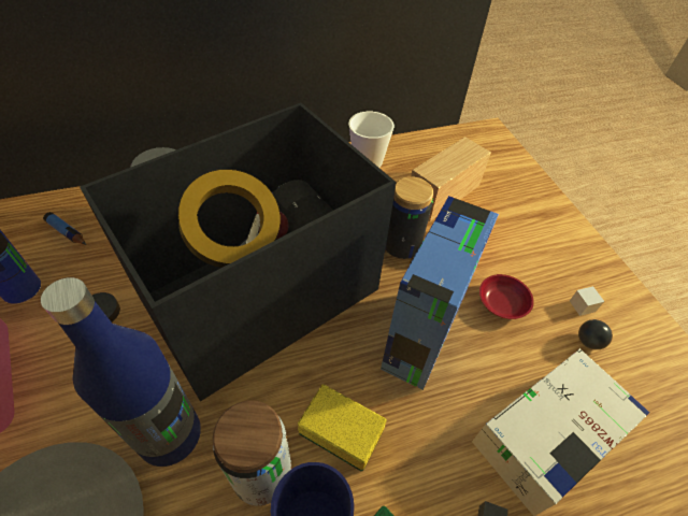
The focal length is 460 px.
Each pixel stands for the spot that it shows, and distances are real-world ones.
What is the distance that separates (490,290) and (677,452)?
0.995 feet

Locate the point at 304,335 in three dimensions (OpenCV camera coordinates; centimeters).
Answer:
(-5.6, 11.1, 66.2)

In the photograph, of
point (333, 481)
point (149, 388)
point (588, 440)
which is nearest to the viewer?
point (149, 388)

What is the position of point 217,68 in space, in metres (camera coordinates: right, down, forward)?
(-0.247, -0.371, 0.908)

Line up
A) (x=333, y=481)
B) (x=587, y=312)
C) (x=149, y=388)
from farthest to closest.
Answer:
(x=587, y=312), (x=333, y=481), (x=149, y=388)

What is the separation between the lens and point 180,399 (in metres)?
0.489

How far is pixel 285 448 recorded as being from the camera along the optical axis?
45.4 centimetres

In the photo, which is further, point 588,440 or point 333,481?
point 588,440

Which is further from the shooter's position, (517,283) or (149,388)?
(517,283)

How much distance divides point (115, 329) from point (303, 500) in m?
0.293

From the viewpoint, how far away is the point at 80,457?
53.6cm

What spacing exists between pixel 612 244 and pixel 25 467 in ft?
6.802

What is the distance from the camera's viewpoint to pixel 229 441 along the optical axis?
0.429 m

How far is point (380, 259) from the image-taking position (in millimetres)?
654

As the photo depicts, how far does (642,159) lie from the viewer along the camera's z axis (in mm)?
2314

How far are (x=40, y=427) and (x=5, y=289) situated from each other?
0.675 ft

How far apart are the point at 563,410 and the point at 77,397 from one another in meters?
0.599

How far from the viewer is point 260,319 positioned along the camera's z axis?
1.831ft

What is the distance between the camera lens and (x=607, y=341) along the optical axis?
0.638 meters

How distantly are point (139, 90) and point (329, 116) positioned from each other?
0.403 meters

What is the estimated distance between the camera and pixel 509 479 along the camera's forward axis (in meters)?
0.539

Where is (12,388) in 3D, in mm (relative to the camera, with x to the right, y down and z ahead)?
(-426, 168, 596)
